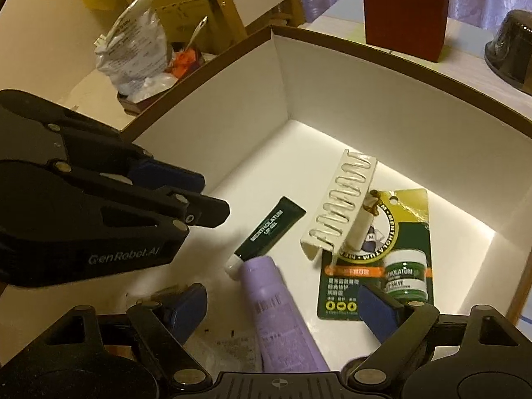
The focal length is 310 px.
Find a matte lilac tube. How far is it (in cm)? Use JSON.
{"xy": [280, 324], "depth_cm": 20.2}
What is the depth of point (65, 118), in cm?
12.7
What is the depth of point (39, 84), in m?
0.98
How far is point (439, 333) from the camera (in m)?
0.08
